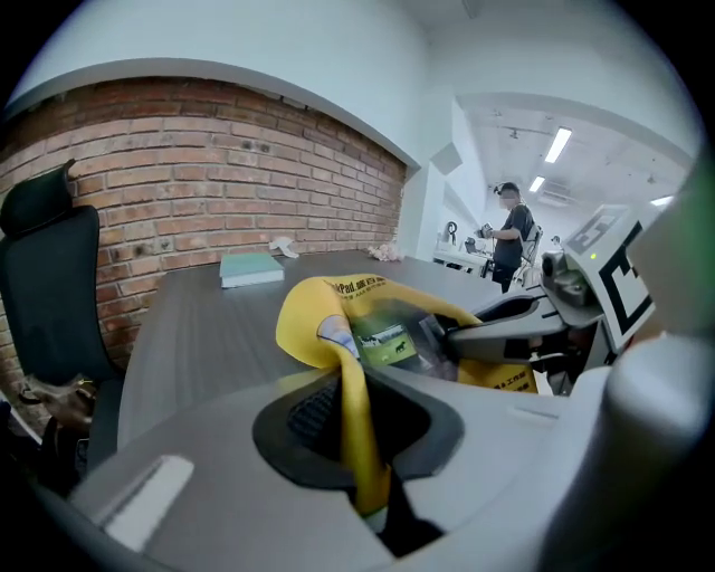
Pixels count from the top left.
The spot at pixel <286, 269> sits 54.0 cm from the camera.
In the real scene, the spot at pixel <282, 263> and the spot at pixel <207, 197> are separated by 35.7 cm, point to point.
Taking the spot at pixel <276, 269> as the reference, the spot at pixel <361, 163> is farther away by 40.8 cm.
